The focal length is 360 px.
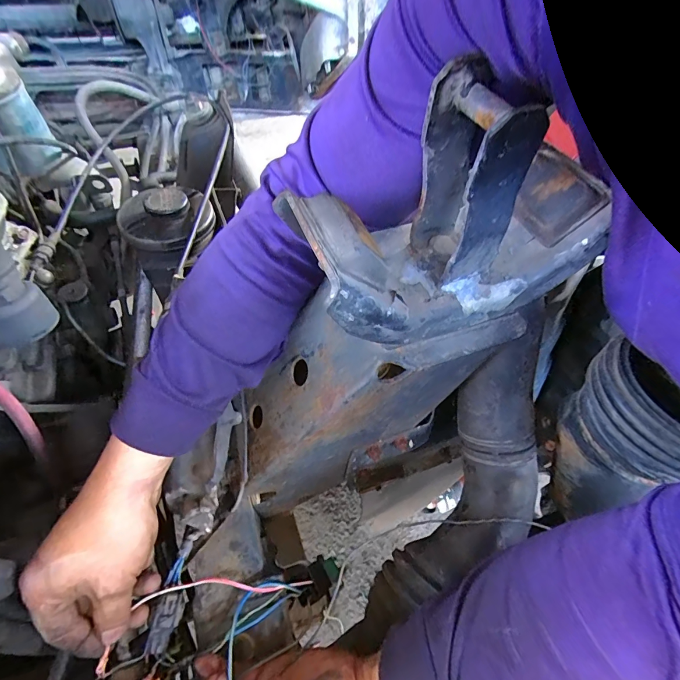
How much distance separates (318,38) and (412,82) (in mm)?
918

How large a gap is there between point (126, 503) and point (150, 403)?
7.5cm

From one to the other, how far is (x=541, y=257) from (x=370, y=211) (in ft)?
0.41

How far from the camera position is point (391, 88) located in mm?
221

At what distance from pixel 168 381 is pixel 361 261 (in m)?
0.18

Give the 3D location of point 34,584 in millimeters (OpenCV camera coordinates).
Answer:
(-210, 168, 250)

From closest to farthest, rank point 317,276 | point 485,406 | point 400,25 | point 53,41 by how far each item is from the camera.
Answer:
point 400,25 → point 317,276 → point 485,406 → point 53,41

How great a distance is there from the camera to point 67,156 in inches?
21.12

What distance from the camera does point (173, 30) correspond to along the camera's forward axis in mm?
1057

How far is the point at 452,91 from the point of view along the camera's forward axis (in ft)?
0.65

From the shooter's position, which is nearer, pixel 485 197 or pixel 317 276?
pixel 485 197

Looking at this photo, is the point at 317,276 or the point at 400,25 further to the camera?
the point at 317,276

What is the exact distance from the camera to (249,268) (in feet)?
0.93

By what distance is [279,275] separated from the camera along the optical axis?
0.964ft

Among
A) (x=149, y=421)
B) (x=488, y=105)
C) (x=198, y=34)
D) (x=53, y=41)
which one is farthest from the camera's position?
(x=198, y=34)

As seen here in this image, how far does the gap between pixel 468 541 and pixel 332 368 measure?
0.23 meters

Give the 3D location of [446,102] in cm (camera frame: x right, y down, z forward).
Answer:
(5.9, -13.2, 20.3)

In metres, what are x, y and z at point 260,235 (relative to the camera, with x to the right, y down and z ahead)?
(-0.061, -0.080, 0.280)

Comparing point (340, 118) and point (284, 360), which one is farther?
point (284, 360)

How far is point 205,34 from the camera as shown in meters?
1.11

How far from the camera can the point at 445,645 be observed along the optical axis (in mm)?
271

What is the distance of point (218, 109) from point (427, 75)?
43.1cm

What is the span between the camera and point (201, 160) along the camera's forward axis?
55.9 cm
